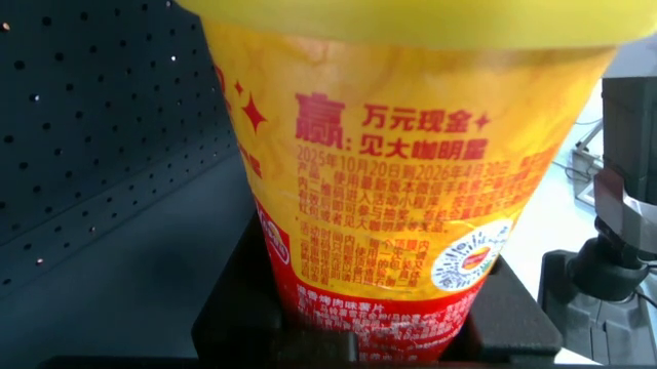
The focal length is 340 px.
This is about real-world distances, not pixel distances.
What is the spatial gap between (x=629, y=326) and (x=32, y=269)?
0.656m

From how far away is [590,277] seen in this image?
1.401 ft

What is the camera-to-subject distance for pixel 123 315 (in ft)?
0.952

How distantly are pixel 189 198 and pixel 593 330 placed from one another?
52.8 centimetres

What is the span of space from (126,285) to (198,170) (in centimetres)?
17.2

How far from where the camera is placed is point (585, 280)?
1.429ft

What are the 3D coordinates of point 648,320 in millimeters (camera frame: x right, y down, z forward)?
(408, 168, 422)

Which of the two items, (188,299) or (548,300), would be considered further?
(548,300)

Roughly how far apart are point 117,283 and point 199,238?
89 millimetres

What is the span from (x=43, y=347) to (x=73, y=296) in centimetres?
4.4

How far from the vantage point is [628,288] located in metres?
0.407

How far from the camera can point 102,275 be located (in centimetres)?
31.0

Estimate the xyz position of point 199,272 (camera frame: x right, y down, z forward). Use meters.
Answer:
(-0.131, 0.086, 0.343)

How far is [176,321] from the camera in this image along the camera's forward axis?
298 millimetres

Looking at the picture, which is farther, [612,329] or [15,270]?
[612,329]

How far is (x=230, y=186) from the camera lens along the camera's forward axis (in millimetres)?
447

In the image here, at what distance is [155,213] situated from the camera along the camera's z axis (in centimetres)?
37.8

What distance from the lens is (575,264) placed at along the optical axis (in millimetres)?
453

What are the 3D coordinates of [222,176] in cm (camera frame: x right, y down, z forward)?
(-14.4, -1.6, 45.6)

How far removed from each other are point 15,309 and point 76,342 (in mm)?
59

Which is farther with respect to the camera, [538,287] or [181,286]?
[538,287]
